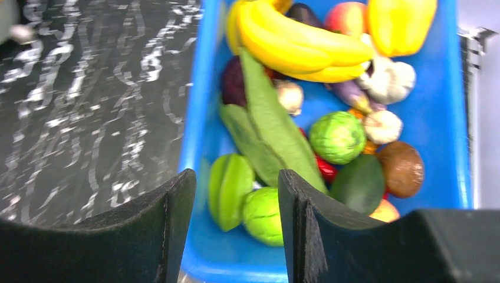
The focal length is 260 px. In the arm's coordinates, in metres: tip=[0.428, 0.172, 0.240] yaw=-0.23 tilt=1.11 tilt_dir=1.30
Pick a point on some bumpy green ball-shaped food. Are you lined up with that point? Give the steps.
Bumpy green ball-shaped food: at (337, 138)
Spot straight below the gripper: (229, 189)
Error right in the image ≈ 0.135 m
Error up in the image ≈ 0.062 m
Image right, in the arm's axes = (cos(yaw), sin(yaw)) = (cos(-0.23), sin(-0.23)) = (0.974, -0.228)
Image up, in the arm's axes = (-sin(yaw), cos(yaw)) = (0.228, 0.974)
Move = error right × image right + error up × image up = 0.135 × (0.974, -0.228) + 0.062 × (0.228, 0.974) = (0.146, 0.030) m
New position = tip + move = (0.428, 0.172) + (0.146, 0.030) = (0.574, 0.202) m
Length of the move = √(0.146² + 0.030²) = 0.149 m
Lined up (within 0.02 m)? 0.149 ≥ 0.02, so no
